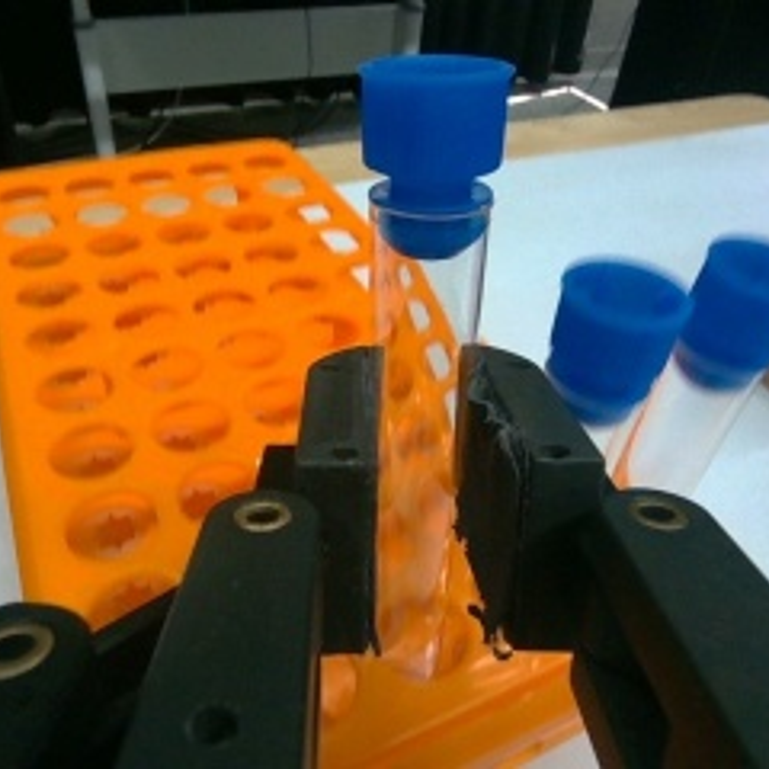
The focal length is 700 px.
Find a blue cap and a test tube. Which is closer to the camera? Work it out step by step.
Blue cap: pixel (623, 312), depth ≈ 8.7 cm
Test tube: pixel (434, 97), depth ≈ 6.0 cm
Comparison: 6.0 < 8.7
Closer to the camera: test tube
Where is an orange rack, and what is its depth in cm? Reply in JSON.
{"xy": [174, 264], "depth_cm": 21.6}
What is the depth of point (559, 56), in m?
2.41
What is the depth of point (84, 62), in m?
1.44
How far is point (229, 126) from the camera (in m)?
2.01
